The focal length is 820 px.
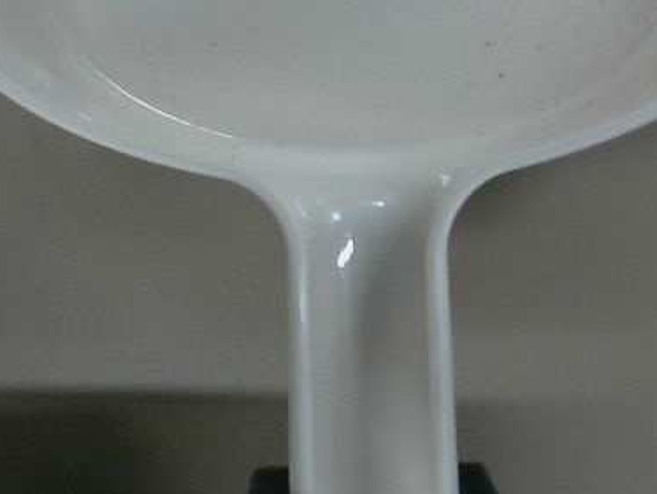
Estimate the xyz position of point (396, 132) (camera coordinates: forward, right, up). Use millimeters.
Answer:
(219, 18, 31)

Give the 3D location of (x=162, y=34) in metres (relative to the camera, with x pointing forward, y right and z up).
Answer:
(0.230, -0.047, 0.061)

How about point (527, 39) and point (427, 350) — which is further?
point (527, 39)

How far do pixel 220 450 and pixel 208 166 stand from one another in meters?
0.104

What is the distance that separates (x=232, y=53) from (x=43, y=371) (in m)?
0.108

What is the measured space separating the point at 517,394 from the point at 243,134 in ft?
0.350

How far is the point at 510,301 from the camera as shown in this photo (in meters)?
0.234

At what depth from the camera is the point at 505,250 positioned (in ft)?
0.765

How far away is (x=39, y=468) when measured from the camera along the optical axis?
24.0 centimetres

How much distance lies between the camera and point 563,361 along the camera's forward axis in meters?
0.235

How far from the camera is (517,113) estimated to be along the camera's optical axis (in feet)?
0.744

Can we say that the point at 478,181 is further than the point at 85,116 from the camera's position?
No

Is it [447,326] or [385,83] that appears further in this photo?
[385,83]

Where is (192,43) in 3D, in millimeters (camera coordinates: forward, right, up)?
(231, -39, 58)

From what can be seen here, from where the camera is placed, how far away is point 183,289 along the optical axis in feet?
0.776

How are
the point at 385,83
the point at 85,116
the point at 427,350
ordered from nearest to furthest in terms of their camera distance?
the point at 427,350, the point at 85,116, the point at 385,83

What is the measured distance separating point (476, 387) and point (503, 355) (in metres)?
0.012

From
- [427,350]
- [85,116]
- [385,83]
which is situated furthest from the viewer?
[385,83]

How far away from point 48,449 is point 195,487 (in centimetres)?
4.5

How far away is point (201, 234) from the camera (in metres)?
0.235

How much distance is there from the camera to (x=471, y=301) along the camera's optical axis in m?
0.234

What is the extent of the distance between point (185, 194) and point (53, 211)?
3.9 cm

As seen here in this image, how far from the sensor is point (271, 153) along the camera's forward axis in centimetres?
17.6
